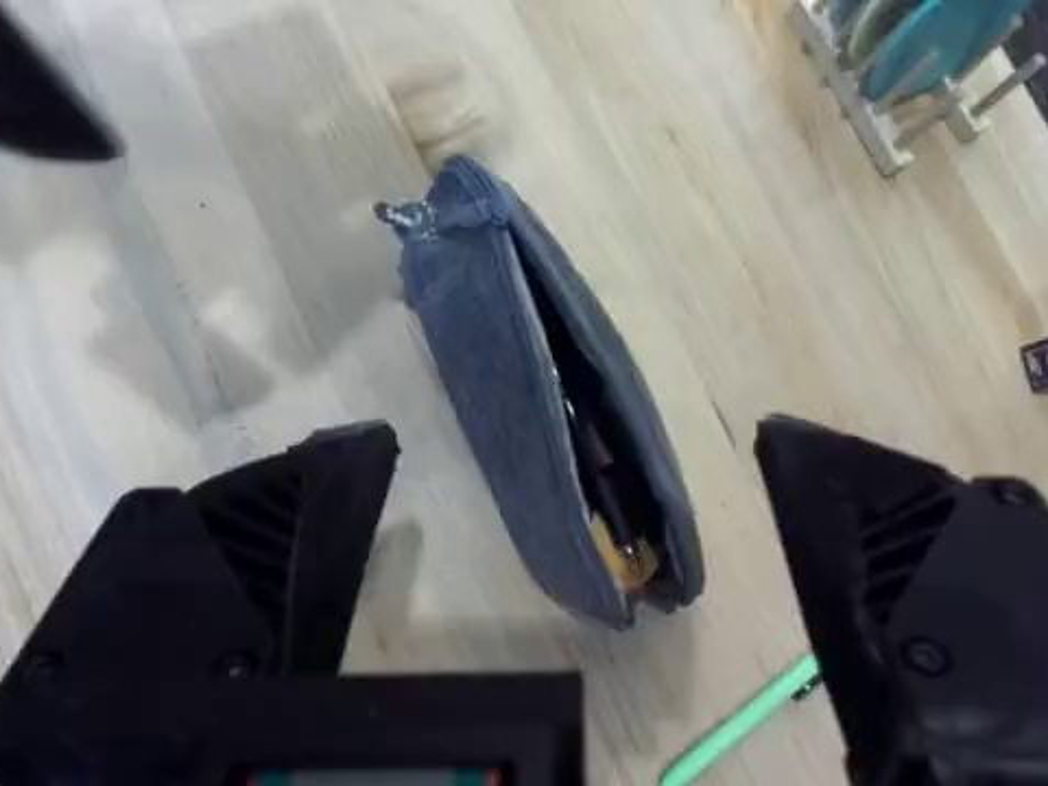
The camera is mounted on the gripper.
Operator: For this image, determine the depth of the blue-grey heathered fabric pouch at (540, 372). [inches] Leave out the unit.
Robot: 13.3
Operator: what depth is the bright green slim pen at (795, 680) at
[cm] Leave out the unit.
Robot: 41.2
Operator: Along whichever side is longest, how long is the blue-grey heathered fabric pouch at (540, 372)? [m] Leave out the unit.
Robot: 0.227
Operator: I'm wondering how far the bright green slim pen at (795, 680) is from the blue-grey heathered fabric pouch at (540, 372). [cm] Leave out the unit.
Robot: 21.7
